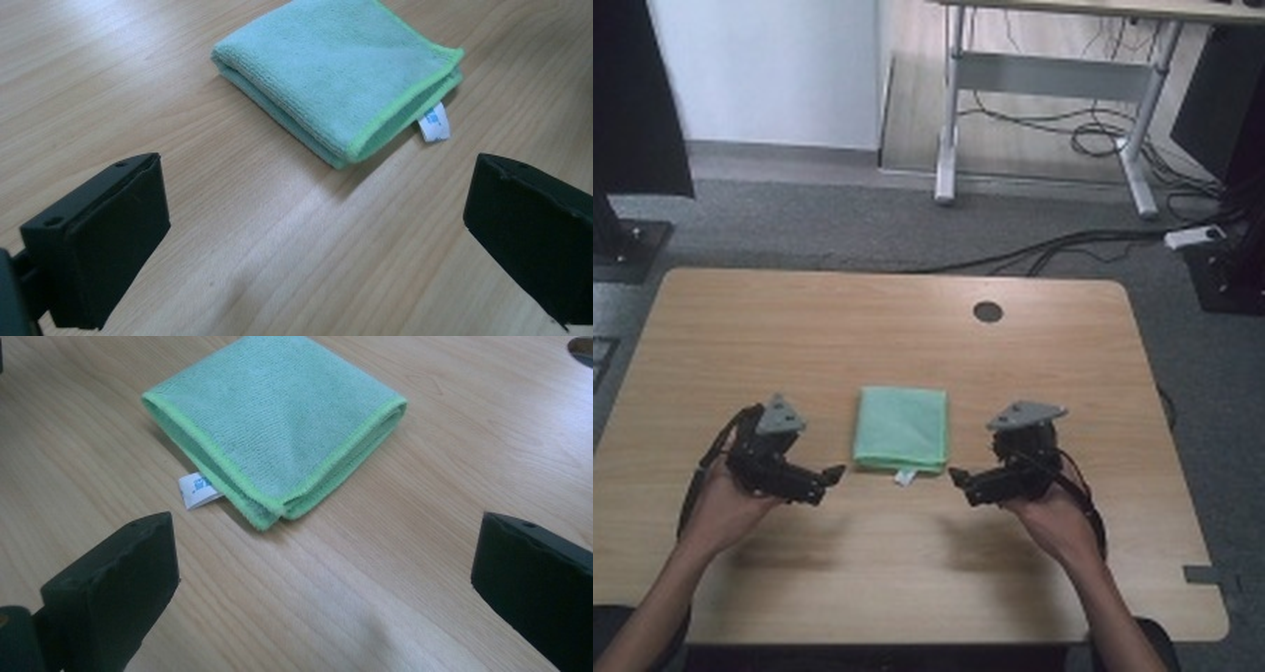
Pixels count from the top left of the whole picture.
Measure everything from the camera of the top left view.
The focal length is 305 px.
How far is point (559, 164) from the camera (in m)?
0.182
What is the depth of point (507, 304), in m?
0.143
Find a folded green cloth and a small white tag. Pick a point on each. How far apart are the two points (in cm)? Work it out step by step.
Folded green cloth: at (342, 66), depth ≈ 18.7 cm
Small white tag: at (435, 123), depth ≈ 18.6 cm
Offset in the image plane ≈ 6.7 cm
Depth offset = 18.7 - 18.6 = 0.1 cm
Distance = √(offset in the image plane² + depth offset²) = √(6.7² + 0.1²) = 6.7 cm
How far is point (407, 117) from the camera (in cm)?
18.3
